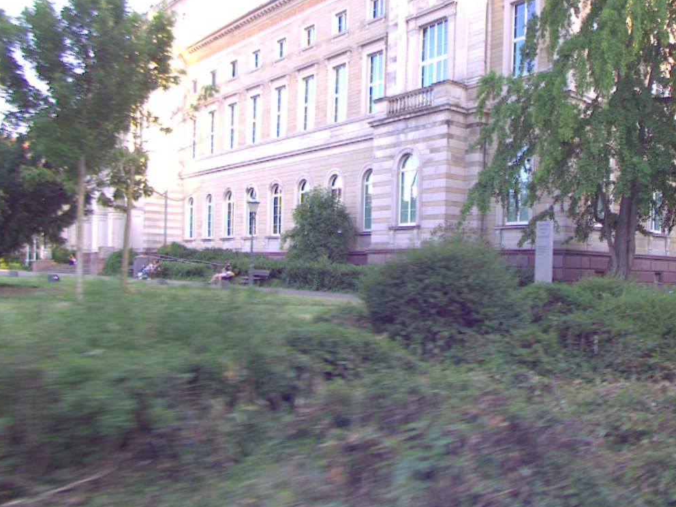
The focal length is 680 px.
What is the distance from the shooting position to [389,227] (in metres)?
32.8

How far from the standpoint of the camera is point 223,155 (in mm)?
51340

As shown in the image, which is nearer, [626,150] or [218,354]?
[218,354]

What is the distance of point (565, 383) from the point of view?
7.03m

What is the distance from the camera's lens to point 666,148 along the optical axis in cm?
1852

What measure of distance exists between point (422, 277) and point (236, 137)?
142ft

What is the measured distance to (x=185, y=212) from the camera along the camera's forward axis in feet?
185

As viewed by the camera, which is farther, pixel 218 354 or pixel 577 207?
pixel 577 207

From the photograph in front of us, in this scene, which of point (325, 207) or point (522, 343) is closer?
point (522, 343)

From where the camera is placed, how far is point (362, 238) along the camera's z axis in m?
37.6

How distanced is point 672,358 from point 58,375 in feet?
21.2

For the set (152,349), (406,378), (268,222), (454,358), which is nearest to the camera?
(152,349)

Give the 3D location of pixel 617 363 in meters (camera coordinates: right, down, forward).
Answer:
(3.21, 1.21, 7.47)

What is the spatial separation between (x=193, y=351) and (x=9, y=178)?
71.1ft

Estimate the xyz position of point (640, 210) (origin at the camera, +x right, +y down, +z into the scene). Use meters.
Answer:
(9.59, -1.33, 20.68)

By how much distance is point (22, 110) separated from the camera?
16.0m

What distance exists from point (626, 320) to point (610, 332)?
247 mm

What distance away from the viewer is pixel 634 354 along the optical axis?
7.48 metres

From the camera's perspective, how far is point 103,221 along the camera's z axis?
62949mm

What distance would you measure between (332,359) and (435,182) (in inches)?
968

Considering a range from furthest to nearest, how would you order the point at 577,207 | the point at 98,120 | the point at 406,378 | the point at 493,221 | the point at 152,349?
the point at 493,221
the point at 577,207
the point at 98,120
the point at 406,378
the point at 152,349

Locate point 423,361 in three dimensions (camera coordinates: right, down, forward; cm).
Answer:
(97, 118, 756)

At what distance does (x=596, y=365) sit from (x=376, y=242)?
26026 mm
